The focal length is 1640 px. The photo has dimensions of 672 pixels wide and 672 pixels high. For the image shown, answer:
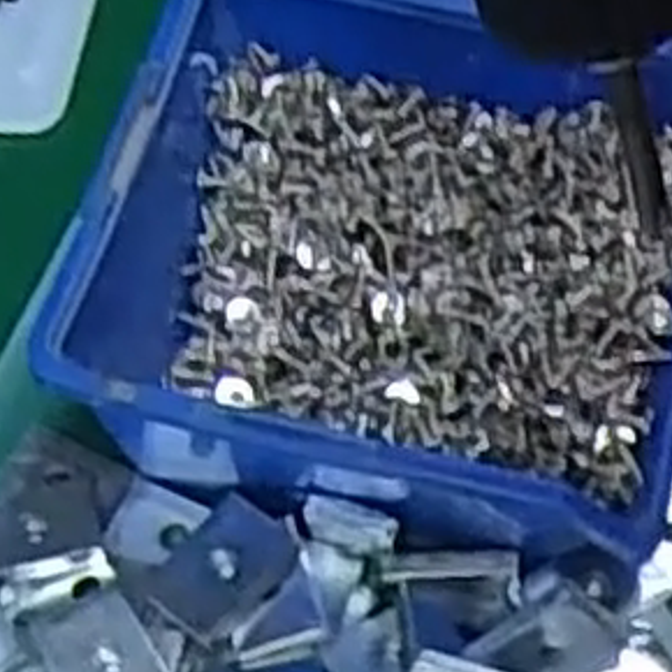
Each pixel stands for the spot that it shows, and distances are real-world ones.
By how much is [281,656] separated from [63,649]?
43 mm

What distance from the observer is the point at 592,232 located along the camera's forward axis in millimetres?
345

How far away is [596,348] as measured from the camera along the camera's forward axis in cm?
33.3

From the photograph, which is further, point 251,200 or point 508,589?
point 251,200

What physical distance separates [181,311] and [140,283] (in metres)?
0.011

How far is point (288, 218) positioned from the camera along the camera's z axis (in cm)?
36.0

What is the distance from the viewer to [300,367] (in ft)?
1.128

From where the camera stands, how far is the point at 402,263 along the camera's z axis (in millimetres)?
353

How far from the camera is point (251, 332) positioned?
1.155 ft

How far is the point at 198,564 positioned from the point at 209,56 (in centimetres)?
11.4

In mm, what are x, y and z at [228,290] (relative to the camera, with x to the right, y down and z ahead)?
(-23, -10, 360)

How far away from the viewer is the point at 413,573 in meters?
0.329

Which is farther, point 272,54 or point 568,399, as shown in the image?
point 272,54

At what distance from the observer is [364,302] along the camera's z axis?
1.152 ft

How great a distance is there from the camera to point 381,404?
32.8 centimetres

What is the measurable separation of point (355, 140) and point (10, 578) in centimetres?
11.9

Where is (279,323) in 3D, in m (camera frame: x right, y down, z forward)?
(-0.012, -0.003, 0.351)

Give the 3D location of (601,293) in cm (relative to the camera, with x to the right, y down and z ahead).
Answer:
(5.4, -0.9, 33.8)

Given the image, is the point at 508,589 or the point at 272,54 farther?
the point at 272,54

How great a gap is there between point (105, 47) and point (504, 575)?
0.964 ft
